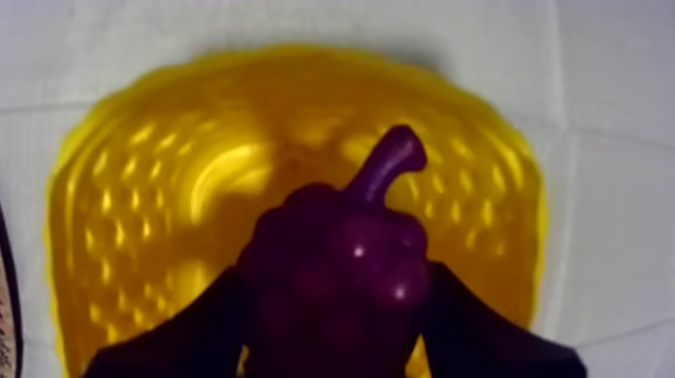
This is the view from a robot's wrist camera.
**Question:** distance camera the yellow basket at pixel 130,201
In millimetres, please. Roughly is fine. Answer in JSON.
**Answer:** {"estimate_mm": 151}

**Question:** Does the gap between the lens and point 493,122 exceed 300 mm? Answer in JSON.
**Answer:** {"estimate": false}

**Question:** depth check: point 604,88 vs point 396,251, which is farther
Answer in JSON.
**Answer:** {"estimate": "point 604,88"}

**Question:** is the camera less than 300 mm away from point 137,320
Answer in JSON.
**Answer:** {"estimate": true}

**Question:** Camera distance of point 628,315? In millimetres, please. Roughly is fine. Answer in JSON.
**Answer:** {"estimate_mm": 260}

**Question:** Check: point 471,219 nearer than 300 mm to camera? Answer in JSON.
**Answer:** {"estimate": true}

